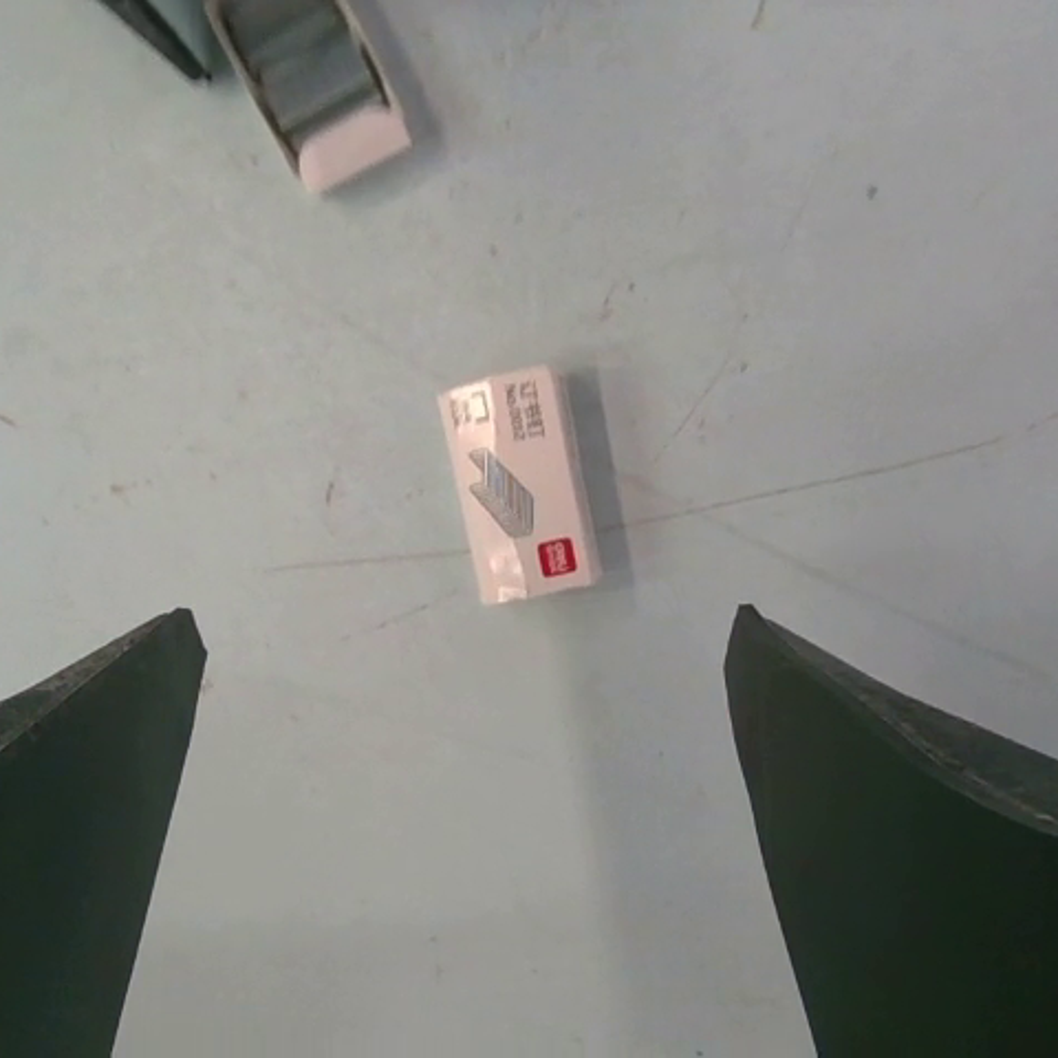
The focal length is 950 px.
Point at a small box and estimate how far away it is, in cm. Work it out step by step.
Location: (503, 413)
Edges: (496, 375), (543, 593)
Apparent span = √((543 - 496)² + (593 - 375)²) = 223 px
Actual span ≈ 5.3 cm
Distance from the camera = focal length × actual span / apparent span = 950 × 5.3 / 223 = 22.6 cm
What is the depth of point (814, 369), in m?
0.24
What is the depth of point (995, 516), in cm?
23.6
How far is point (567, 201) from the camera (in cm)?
24.6
